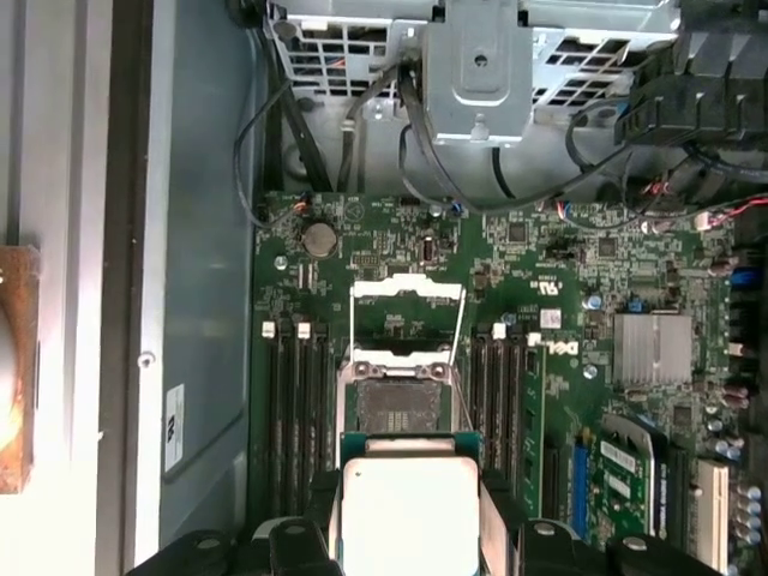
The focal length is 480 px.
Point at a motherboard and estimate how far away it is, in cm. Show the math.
Position in the image: (526, 329)
Opposite edges: (252, 356), (747, 399)
Apparent span = sqrt((747 - 252)^2 + (399 - 356)^2) = 497 px
Actual span: about 30.7 cm
Distance = focal length * actual span / apparent span = 480 * 30.7 / 497 = 29.6 cm
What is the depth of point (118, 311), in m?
0.14
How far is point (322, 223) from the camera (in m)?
0.29
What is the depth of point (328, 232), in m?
0.29
